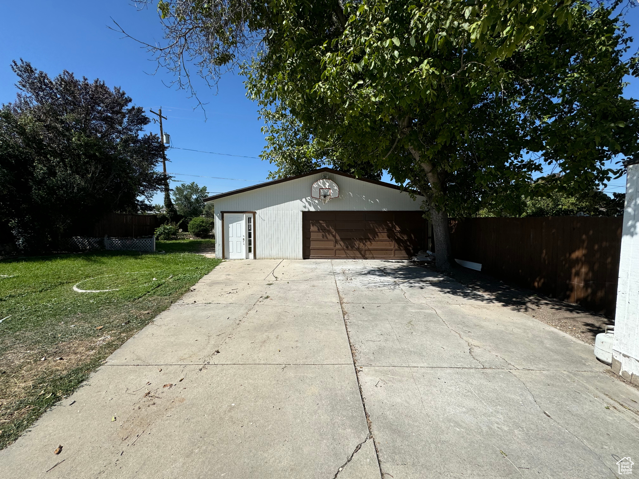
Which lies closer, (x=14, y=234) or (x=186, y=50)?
(x=186, y=50)

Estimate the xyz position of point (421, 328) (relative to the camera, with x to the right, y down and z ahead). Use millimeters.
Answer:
(1586, 1382, 4551)

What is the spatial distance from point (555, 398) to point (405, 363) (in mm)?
1393

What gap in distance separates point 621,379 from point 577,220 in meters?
3.75

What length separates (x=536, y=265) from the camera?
22.6 feet

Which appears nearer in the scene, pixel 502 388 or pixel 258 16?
pixel 502 388

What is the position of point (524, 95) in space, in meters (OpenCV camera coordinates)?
(5.33, -3.74, 7.60)

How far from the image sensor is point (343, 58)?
17.6ft

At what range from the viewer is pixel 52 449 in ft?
6.98

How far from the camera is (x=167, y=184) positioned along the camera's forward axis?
20328mm

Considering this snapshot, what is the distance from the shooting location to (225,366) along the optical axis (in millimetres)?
3324

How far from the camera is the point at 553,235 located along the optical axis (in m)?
6.36

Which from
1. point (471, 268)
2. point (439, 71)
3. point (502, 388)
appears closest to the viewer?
point (502, 388)

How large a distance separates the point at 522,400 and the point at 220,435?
2723 millimetres

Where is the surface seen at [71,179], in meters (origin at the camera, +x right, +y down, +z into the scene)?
(-10.16, -2.45, 11.97)

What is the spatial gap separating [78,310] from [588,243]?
9484 millimetres

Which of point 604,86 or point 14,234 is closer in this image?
point 604,86

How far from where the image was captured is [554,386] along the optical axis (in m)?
2.98

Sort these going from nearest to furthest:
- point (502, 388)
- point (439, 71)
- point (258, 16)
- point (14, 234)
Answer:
point (502, 388) → point (439, 71) → point (258, 16) → point (14, 234)

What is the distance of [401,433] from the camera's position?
2.31 m

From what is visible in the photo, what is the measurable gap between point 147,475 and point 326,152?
13.4 m

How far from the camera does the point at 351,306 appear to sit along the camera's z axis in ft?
18.6

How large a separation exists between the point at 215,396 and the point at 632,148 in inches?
305
